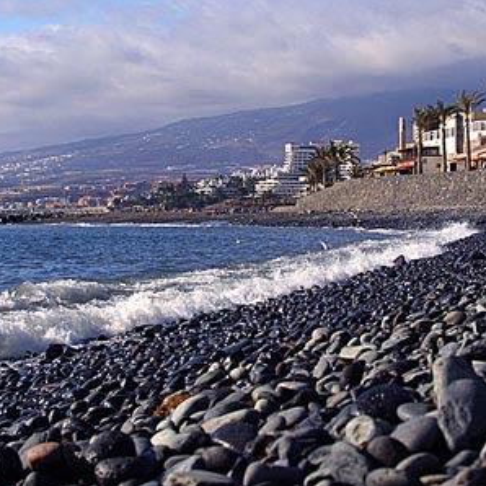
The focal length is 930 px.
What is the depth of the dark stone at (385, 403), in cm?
531.2
